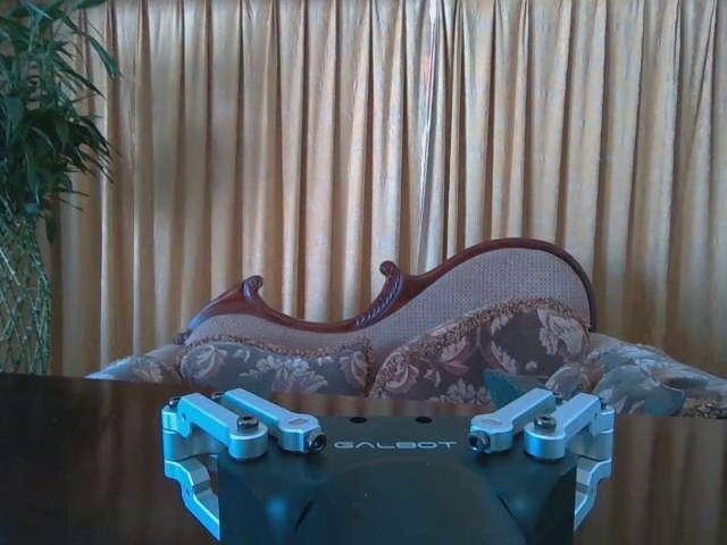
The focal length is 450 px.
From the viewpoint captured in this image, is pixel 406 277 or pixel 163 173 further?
pixel 163 173

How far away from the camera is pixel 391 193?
2306mm

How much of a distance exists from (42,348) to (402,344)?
155.0 centimetres

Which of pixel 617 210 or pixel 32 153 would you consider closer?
pixel 32 153

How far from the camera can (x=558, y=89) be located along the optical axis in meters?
2.251

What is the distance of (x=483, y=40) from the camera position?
227.2 centimetres

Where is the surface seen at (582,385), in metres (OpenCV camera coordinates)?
(0.577, 0.284, 1.143)

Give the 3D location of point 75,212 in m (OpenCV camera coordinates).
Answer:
(-1.594, -0.355, 2.481)

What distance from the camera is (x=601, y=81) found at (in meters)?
2.222

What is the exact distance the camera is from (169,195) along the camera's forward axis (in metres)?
2.454

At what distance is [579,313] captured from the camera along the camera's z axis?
168.3 centimetres

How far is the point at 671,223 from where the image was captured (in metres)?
2.215

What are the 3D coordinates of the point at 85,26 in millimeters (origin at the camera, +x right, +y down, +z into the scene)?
(-1470, -1343, 2370)

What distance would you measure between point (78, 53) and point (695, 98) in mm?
3227

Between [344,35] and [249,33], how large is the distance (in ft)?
1.691

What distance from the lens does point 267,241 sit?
2.411 metres

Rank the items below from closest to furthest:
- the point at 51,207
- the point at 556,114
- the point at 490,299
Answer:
1. the point at 490,299
2. the point at 51,207
3. the point at 556,114

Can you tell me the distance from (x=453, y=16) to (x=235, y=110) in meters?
1.242

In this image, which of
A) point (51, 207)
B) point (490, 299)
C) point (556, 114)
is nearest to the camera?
point (490, 299)

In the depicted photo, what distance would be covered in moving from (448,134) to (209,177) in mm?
1300

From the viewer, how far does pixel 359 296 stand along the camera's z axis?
7.813 ft

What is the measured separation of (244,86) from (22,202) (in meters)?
1.198
